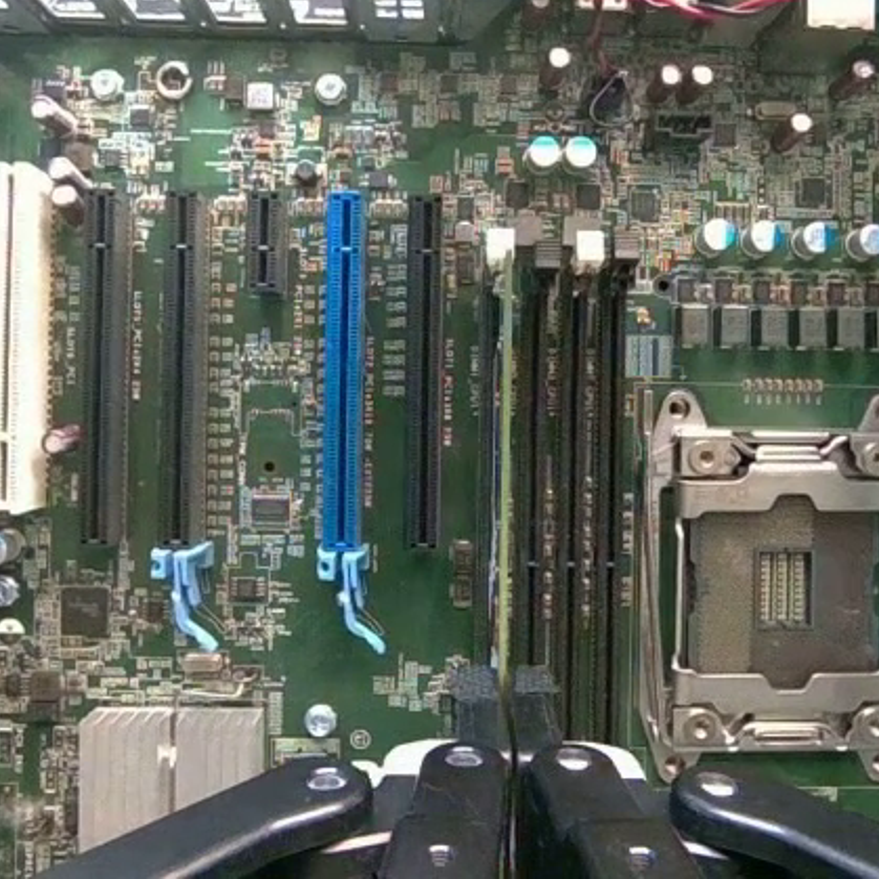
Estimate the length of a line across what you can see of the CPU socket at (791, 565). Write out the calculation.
Actual size ≈ 8.5 cm
Opposite edges: (788, 752), (794, 431)
Size in the image = √((794 − 788)² + (752 − 431)²) = 321 px
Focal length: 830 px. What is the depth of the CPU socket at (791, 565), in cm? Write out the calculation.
Depth = focal length × actual size / size in the image = 830 × 8.5 / 321 = 22.0 cm
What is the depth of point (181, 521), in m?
0.21
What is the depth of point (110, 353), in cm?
20.8
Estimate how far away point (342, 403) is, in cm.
21.3
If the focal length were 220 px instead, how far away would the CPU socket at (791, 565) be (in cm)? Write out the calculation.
Depth = focal length × actual size / size in the image = 220 × 8.5 / 321 = 5.8 cm
